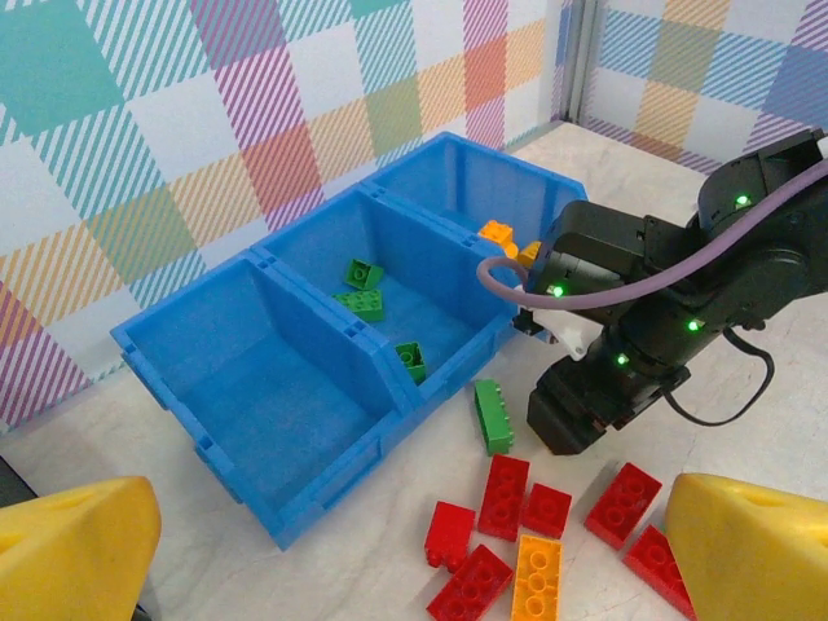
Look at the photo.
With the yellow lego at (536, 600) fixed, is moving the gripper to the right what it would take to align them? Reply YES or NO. YES
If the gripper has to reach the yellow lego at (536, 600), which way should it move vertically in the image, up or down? down
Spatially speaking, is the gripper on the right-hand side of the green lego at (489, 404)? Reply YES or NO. NO
